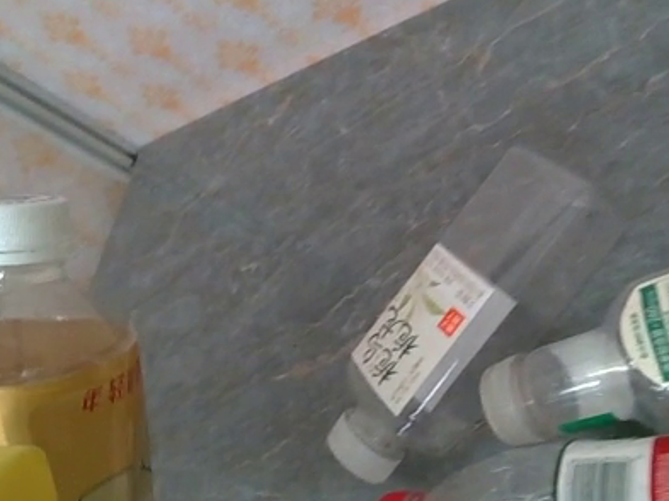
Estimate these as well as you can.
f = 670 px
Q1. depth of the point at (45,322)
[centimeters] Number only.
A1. 19

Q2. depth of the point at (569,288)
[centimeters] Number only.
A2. 34

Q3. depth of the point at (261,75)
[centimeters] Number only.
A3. 70

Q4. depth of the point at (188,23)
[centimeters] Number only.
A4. 65

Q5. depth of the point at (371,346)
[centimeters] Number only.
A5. 37

